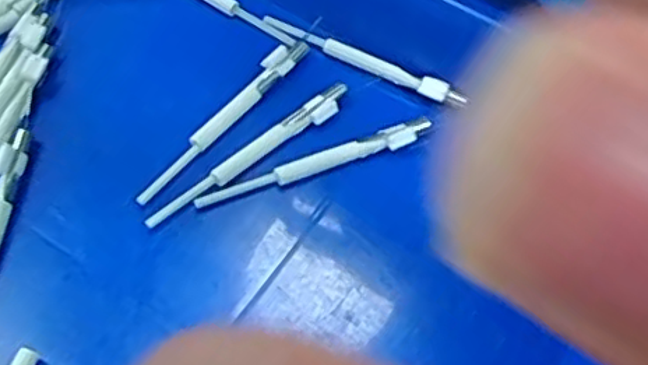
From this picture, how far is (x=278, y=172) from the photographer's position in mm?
221

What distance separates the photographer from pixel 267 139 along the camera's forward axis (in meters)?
0.23

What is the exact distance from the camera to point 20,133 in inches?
8.91

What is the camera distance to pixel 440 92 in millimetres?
235

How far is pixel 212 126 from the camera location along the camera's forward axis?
0.754 feet

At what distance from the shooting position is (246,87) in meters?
0.24

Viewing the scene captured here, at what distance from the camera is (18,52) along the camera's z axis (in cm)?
23.8

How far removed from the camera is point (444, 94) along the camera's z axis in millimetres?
234

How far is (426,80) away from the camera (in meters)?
0.24
